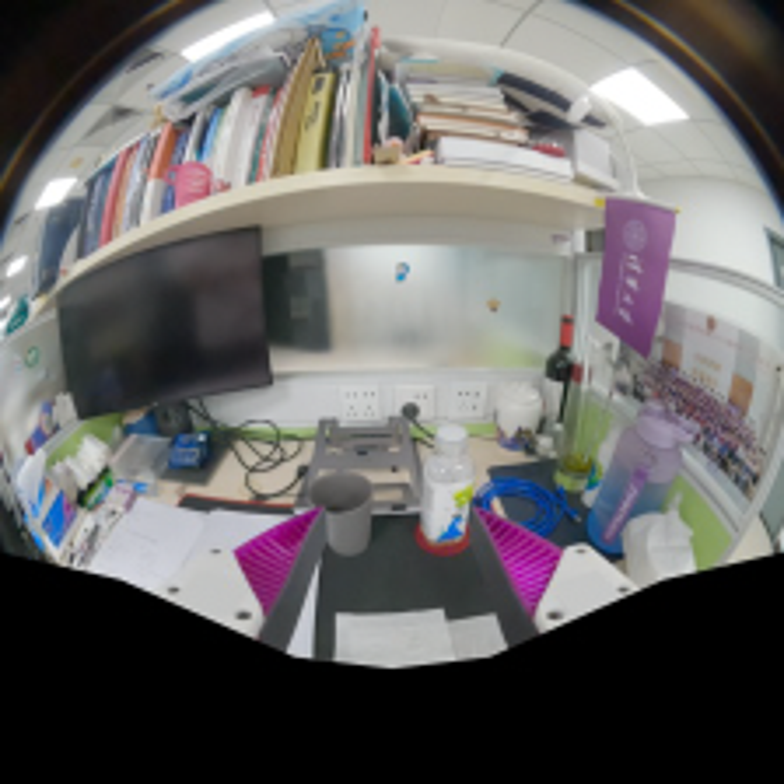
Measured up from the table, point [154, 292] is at 0.385 metres.
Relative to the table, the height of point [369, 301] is 0.300 metres.
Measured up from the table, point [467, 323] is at 0.252 metres.
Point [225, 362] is 0.215 metres above the table.
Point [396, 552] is 0.000 metres above the table.
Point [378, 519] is 0.000 metres above the table.
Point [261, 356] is 0.216 metres above the table.
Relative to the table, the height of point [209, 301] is 0.341 metres.
